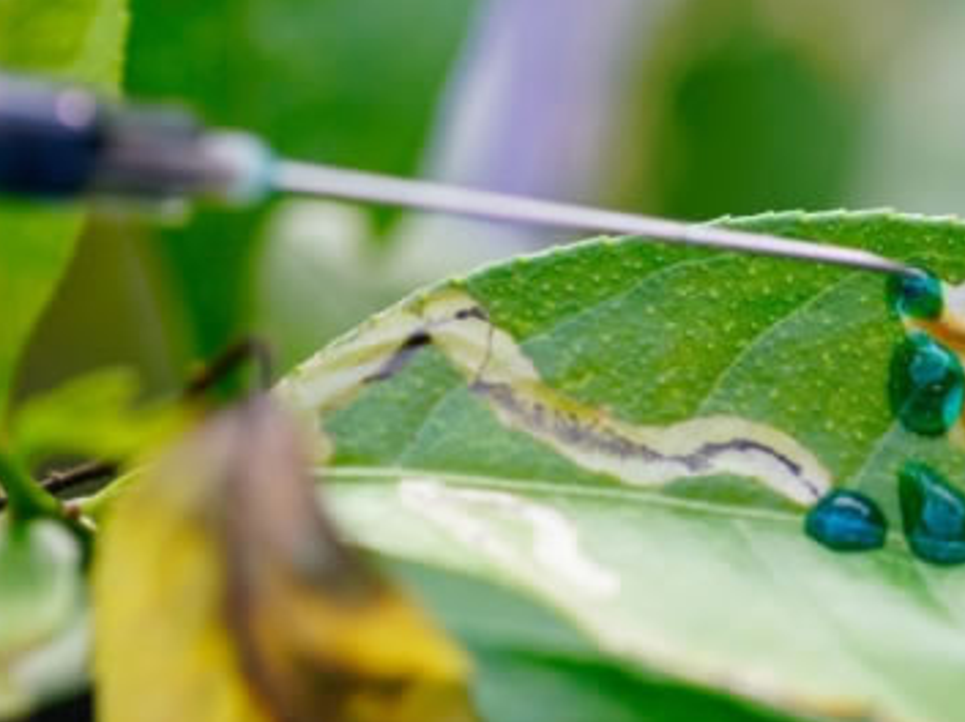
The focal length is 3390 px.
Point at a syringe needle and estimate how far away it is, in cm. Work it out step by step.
Pixel: (559, 214)
Edges: (274, 176), (914, 269)
Size in pixels = √((914 − 274)² + (269 − 176)²) = 647 px
Actual size ≈ 2.5 cm
Distance from the camera = focal length × actual size ÷ size in pixels = 3390 × 2.5 ÷ 647 = 13.1 cm
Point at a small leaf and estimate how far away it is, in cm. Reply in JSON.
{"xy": [263, 649], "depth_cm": 11.3}
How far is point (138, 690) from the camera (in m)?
0.117
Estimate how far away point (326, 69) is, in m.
0.179
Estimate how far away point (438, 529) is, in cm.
13.3
